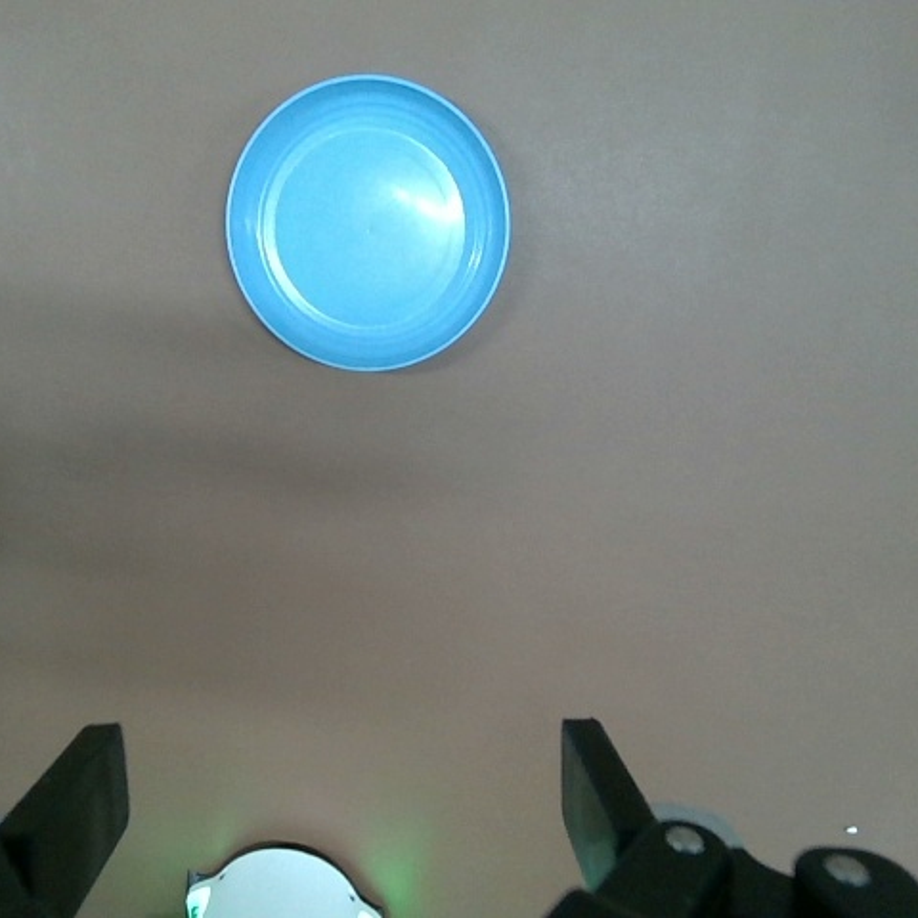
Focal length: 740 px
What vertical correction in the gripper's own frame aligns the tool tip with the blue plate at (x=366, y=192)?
20.7cm up
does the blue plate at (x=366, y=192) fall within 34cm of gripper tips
no
